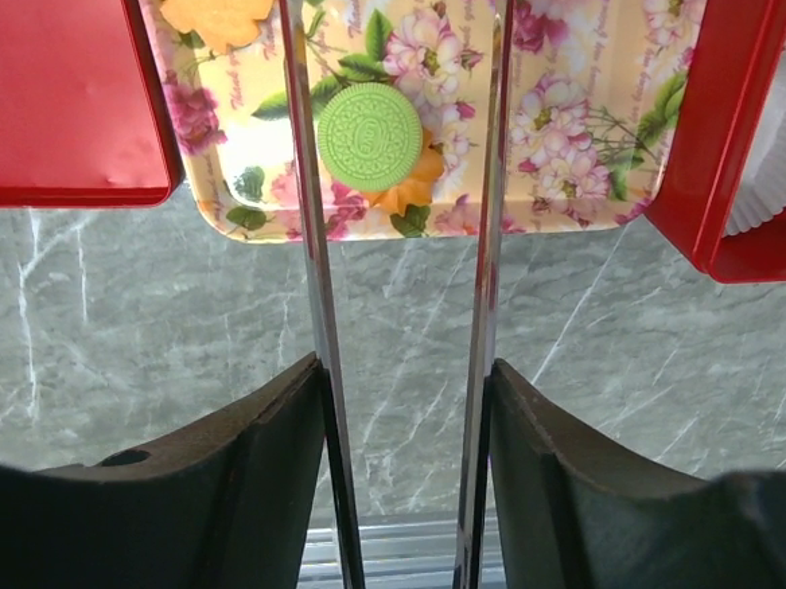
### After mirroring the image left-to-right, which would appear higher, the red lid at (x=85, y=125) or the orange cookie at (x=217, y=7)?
The orange cookie.

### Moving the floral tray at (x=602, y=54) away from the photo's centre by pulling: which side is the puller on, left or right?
Right.

